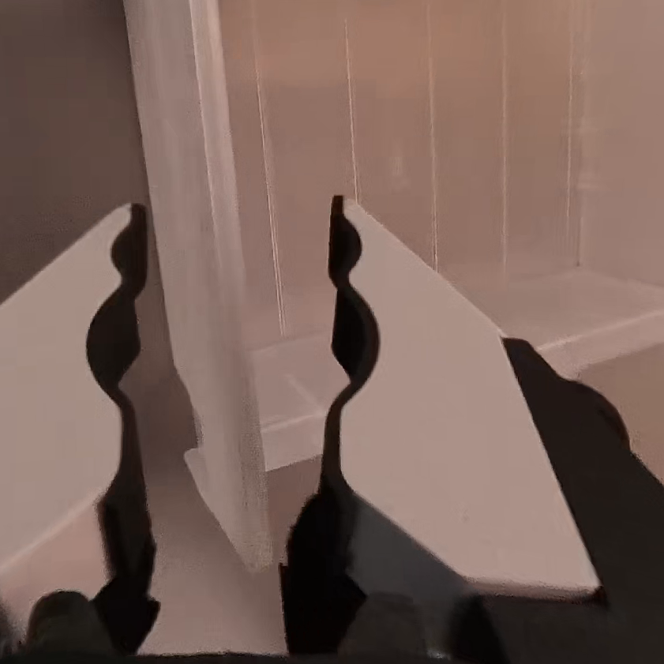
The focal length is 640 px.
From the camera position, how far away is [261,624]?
0.27 metres

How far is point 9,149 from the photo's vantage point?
0.17m

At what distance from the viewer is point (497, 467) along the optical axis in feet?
0.26

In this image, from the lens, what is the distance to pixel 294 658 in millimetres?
57

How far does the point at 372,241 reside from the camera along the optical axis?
0.12 metres

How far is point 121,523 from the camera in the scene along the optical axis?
73 millimetres

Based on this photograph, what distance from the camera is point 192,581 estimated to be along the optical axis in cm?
24.4

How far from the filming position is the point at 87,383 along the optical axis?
0.08 meters

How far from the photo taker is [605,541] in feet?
0.24
